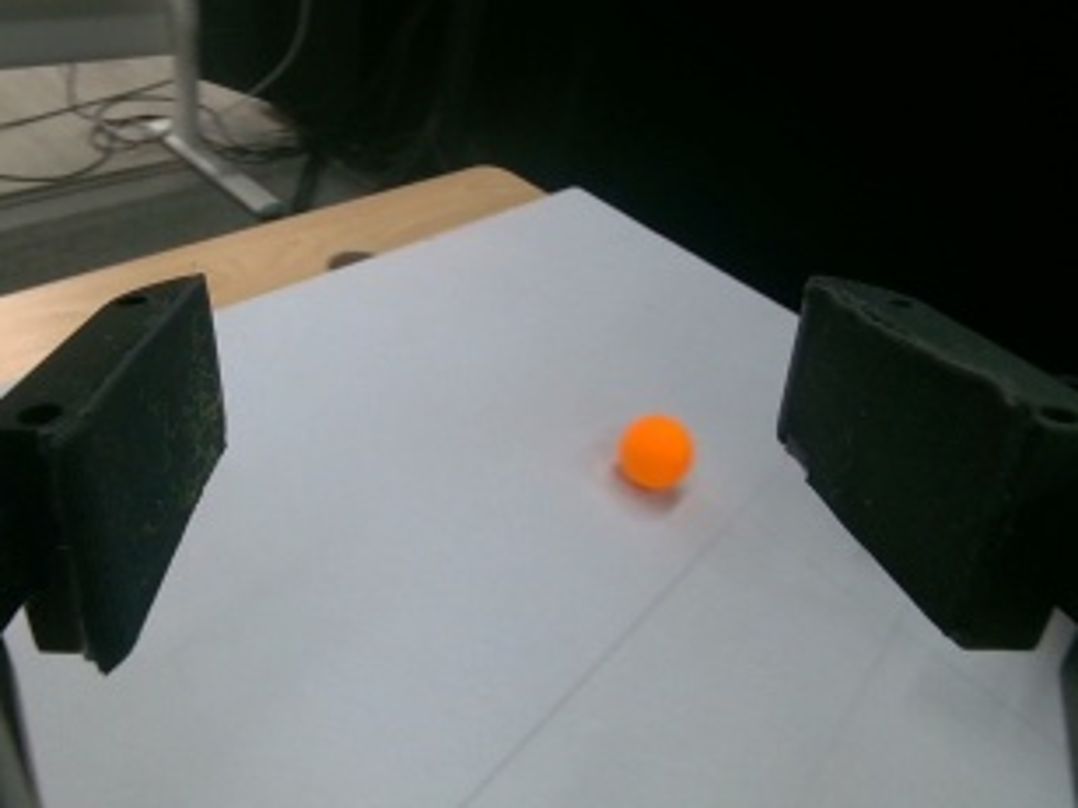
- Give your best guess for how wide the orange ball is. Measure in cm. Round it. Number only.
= 4
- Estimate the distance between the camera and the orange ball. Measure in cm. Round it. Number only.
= 40
